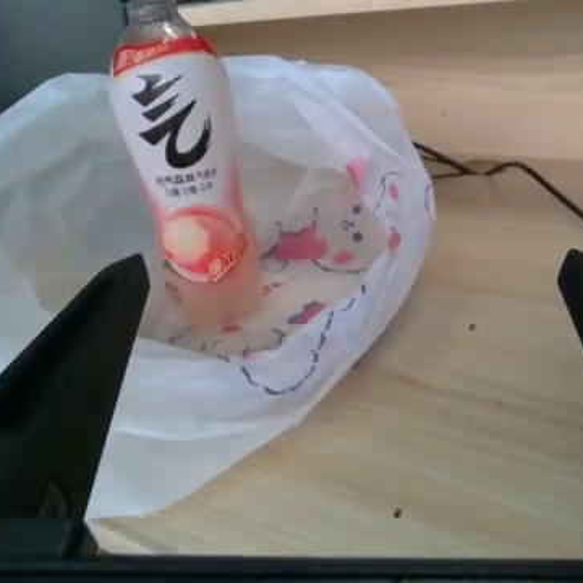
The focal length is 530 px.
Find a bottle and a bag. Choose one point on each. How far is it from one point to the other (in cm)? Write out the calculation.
Bottle: pixel (170, 83), depth ~ 27.2 cm
Bag: pixel (20, 212), depth ~ 33.0 cm
Difference across the image ~ 12.5 cm
Depth difference = 33.0 - 27.2 = 5.8 cm
Total distance = sqrt(difference across the image**2 + depth difference**2) = sqrt(12.5**2 + 5.8**2) = 13.8 cm
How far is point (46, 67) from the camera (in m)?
0.57
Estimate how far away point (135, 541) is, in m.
0.23
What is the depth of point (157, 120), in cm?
27.8
